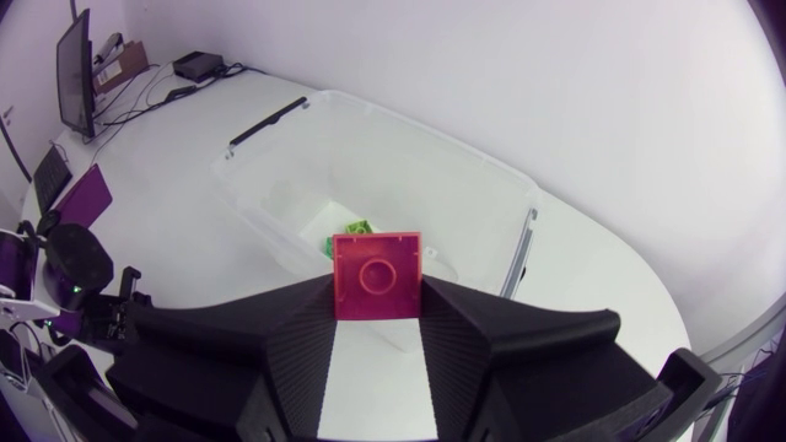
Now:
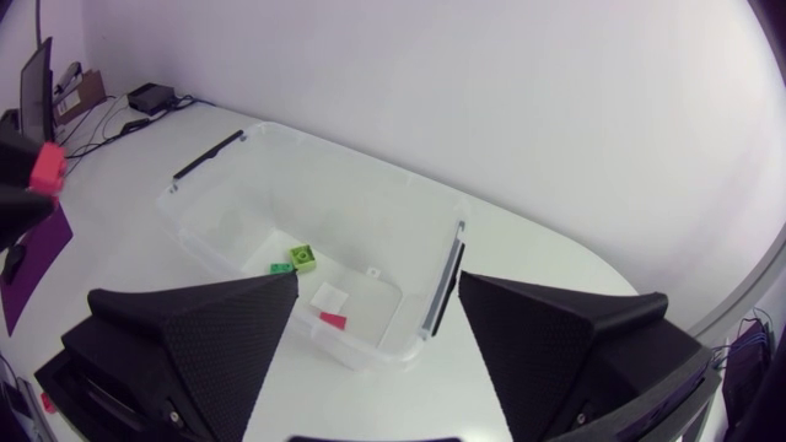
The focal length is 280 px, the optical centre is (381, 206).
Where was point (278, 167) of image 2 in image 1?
[340, 138]
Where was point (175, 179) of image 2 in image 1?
[231, 145]
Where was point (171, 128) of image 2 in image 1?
[220, 95]
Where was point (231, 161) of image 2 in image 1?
[293, 129]
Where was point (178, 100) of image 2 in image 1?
[227, 67]
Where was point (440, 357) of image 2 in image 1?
hidden
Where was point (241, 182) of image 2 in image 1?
[301, 151]
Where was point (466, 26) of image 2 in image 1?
[534, 9]
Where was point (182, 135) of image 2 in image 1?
[233, 102]
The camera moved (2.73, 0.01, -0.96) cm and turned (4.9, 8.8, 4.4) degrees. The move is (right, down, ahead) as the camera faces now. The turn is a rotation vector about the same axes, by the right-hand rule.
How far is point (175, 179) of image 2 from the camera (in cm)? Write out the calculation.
In image 1: (231, 145)
Lens distortion: too large to triangulate
Estimated depth ~ 23.4 cm
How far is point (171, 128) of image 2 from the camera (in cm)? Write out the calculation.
In image 1: (220, 95)
Lens distortion: too large to triangulate
Estimated depth ~ 60.8 cm
